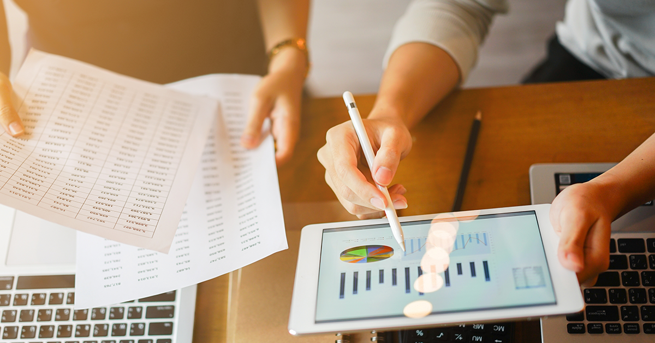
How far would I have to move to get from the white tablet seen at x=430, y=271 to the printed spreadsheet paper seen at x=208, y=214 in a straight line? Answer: ~22.4 centimeters.
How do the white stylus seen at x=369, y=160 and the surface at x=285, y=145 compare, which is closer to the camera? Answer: The white stylus seen at x=369, y=160.
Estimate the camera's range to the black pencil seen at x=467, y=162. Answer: ~47.6 centimeters.
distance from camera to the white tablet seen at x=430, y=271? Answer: ~33.8 centimeters.
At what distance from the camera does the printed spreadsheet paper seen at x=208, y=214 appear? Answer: ~43.7 centimeters.
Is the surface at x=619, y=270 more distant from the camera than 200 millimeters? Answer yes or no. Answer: Yes.
